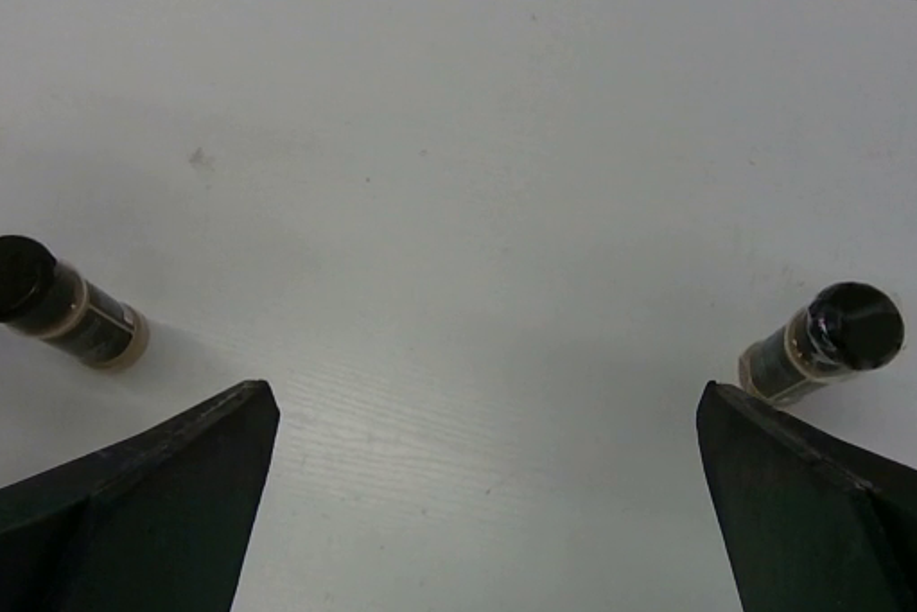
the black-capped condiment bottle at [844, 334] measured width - 4 cm.
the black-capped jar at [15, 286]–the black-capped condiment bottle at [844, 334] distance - 36 cm.
